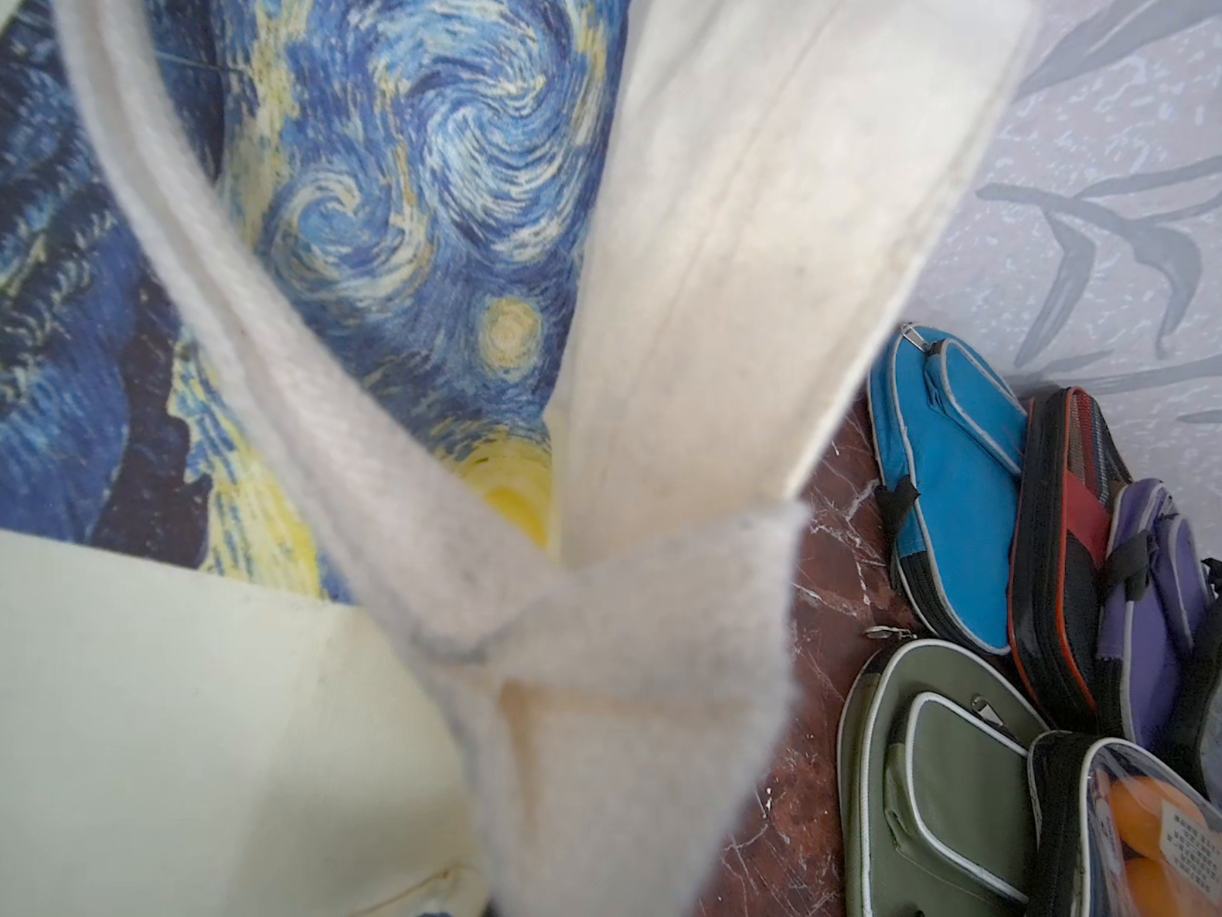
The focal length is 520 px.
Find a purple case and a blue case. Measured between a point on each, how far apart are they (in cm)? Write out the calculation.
Purple case: at (1161, 596), depth ≈ 38.8 cm
Blue case: at (949, 419), depth ≈ 40.7 cm
Offset in the image plane ≈ 19.2 cm
Depth offset = 40.7 − 38.8 = 1.9 cm
Total distance = √(offset in the image plane² + depth offset²) = √(19.2² + 1.9²) = 19.3 cm
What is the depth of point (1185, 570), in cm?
40.7
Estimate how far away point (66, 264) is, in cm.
11.0
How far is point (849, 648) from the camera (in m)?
0.331
